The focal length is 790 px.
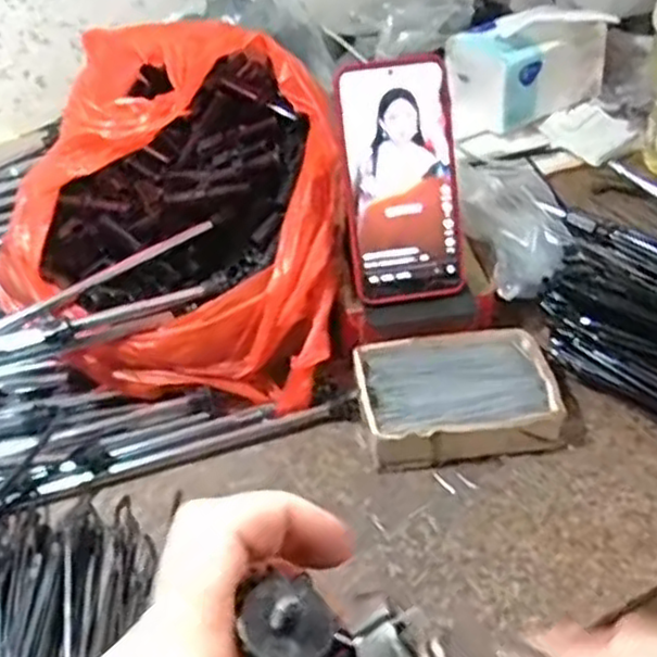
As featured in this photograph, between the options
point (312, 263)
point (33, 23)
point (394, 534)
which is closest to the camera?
point (394, 534)

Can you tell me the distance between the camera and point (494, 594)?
0.47 metres

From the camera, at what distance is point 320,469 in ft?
1.77

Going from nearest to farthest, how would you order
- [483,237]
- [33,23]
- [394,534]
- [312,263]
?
1. [394,534]
2. [312,263]
3. [483,237]
4. [33,23]

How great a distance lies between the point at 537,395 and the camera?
0.55 metres

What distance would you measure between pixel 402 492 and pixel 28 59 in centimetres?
56.6

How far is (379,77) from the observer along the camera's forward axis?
53.5 centimetres

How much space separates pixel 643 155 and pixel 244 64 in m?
0.42

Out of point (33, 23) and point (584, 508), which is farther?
point (33, 23)

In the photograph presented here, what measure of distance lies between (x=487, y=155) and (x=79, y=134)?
1.417 ft

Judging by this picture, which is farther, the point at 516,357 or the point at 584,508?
the point at 516,357

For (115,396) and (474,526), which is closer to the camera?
(474,526)

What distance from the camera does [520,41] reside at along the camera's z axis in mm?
764

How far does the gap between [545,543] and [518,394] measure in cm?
10.8

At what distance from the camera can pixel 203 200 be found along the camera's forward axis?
1.890 feet

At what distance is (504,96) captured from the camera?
0.78 meters

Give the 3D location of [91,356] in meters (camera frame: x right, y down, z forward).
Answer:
(-0.166, 0.020, 0.552)

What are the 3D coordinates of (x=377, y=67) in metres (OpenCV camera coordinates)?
(0.033, -0.177, 0.534)

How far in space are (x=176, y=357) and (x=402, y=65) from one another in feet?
0.82

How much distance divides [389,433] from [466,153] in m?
0.38

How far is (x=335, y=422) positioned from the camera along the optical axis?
56.5 cm

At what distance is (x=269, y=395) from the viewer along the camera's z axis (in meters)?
0.57

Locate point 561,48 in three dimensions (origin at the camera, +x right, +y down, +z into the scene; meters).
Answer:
(0.234, -0.281, 0.788)
